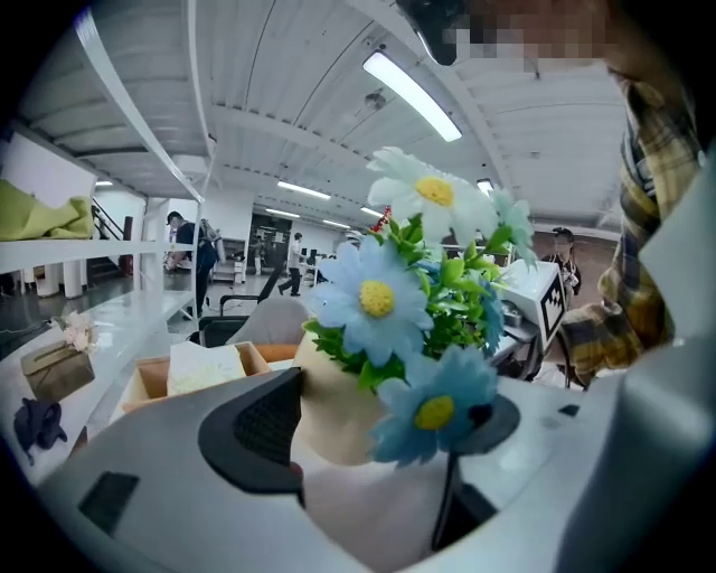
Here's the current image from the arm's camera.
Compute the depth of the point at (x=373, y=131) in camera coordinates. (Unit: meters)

2.014 m.

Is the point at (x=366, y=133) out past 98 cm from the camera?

Yes.

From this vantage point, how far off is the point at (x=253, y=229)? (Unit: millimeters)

I'd estimate 4329 mm.

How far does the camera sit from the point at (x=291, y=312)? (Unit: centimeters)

It's about 85.3 cm away.

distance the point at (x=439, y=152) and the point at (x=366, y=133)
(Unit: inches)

Somewhere around 47.3 in.

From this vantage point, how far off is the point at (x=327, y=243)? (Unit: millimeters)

Roughly 4802 mm from the viewpoint.

